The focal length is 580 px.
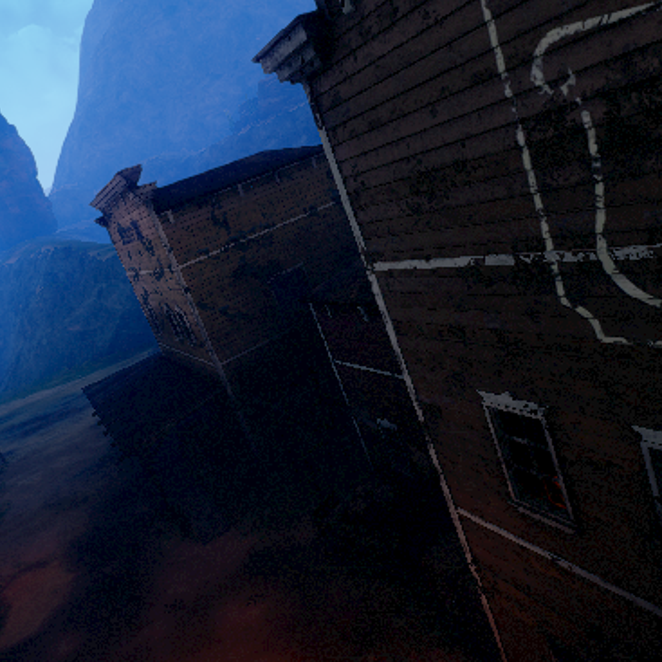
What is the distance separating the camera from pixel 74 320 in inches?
2468

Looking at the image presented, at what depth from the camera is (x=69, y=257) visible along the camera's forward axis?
225ft

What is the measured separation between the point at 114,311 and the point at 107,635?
4910 cm

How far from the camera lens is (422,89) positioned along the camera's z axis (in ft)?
19.1

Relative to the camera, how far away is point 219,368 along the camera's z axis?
21.9 metres

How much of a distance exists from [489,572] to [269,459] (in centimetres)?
1524

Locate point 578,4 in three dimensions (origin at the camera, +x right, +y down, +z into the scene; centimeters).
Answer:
(176, -235, 423)

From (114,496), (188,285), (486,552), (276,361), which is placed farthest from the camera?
(114,496)

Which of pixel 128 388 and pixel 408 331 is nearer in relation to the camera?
pixel 408 331

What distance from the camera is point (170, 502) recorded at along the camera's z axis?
21713mm

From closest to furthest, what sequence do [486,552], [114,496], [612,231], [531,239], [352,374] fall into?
[612,231] → [531,239] → [486,552] → [352,374] → [114,496]

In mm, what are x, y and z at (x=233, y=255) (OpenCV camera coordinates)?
(-3790, -2901, 21873)

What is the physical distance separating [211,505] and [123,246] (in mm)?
13333

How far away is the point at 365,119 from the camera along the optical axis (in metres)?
6.76

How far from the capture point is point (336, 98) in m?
7.02

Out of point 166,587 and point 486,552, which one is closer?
point 486,552

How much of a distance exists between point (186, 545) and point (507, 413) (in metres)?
14.9

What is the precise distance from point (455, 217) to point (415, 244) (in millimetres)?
839

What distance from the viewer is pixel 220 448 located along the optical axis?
22.7 m

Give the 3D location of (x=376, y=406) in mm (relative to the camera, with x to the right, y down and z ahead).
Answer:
(1237, 2167, 16663)

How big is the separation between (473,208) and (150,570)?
60.0 ft

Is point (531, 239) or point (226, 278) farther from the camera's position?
point (226, 278)

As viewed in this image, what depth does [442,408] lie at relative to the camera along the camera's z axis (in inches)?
320
